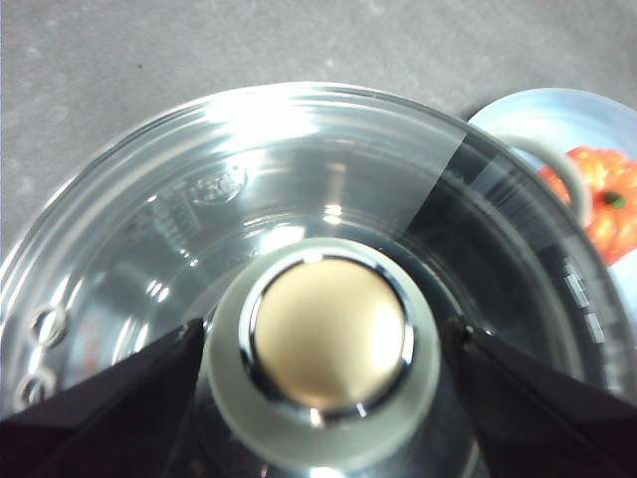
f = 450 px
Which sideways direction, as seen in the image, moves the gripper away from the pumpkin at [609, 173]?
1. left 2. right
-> 1. left
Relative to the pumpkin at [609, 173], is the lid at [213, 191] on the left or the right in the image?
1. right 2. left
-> 2. left
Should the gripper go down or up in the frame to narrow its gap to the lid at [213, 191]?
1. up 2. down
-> 1. up
